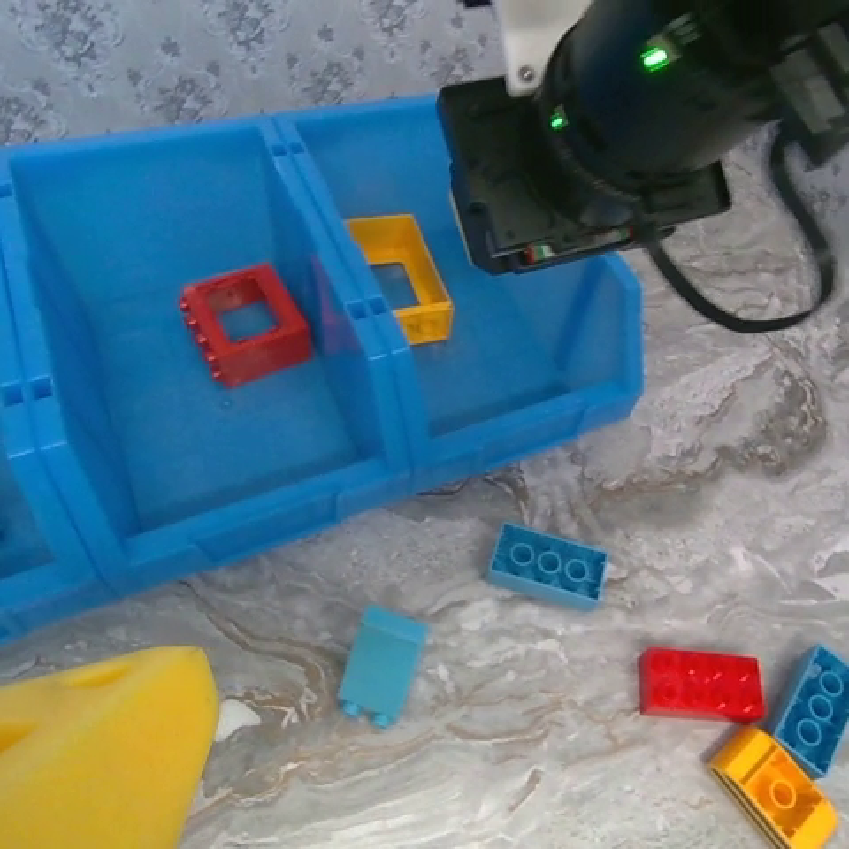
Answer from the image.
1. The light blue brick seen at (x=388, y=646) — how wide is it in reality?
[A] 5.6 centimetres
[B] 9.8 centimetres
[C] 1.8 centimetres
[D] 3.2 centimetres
[D] 3.2 centimetres
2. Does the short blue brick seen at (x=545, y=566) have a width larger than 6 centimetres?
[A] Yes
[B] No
[B] No
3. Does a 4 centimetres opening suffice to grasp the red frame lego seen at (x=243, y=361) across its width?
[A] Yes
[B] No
[B] No
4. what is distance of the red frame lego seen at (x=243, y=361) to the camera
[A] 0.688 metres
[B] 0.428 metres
[B] 0.428 metres
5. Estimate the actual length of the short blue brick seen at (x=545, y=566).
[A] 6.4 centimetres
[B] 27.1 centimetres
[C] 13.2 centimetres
[A] 6.4 centimetres
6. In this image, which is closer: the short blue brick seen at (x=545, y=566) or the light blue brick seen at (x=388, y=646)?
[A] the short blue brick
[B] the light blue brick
[B] the light blue brick
